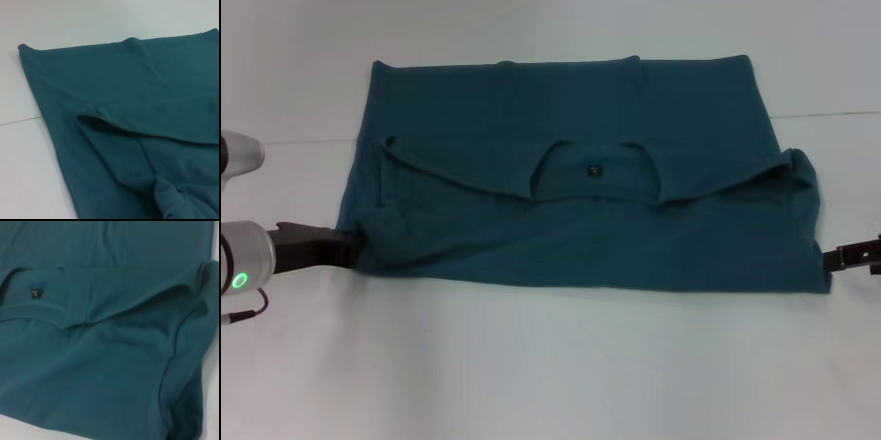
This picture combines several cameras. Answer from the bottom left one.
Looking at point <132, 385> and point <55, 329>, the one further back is point <55, 329>.
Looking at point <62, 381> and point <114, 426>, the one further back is point <62, 381>.
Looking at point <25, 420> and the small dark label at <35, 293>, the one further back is the small dark label at <35, 293>.
